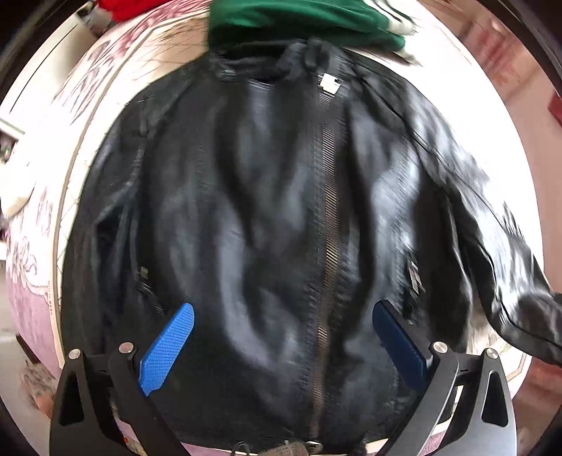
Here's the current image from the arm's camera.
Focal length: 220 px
Point to the black leather jacket, then give the depth in metres. Answer: <266, 218>, 0.17 metres
